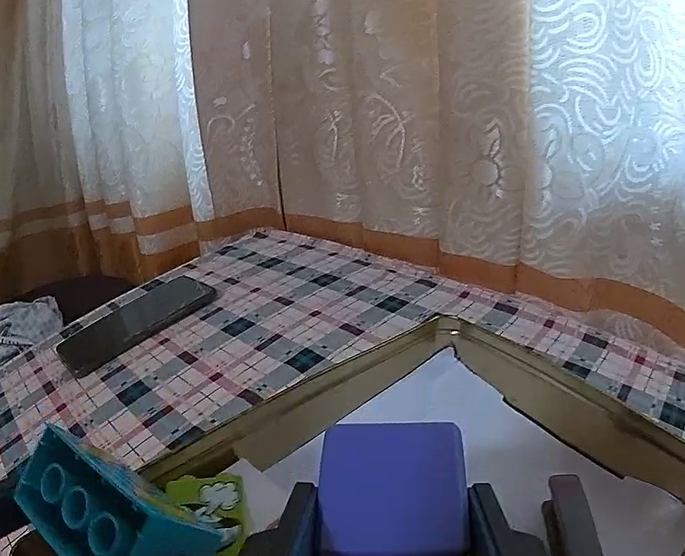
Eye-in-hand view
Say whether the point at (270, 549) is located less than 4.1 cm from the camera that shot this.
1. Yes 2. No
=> 2. No
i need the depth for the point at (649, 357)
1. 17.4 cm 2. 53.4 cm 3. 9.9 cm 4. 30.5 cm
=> 4. 30.5 cm
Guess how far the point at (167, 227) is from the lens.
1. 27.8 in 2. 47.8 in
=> 1. 27.8 in
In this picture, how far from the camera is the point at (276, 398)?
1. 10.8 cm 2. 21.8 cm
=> 2. 21.8 cm
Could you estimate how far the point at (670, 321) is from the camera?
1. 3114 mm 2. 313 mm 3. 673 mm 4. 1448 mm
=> 2. 313 mm
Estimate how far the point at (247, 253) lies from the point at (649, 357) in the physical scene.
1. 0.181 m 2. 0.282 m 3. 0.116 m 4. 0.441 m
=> 4. 0.441 m
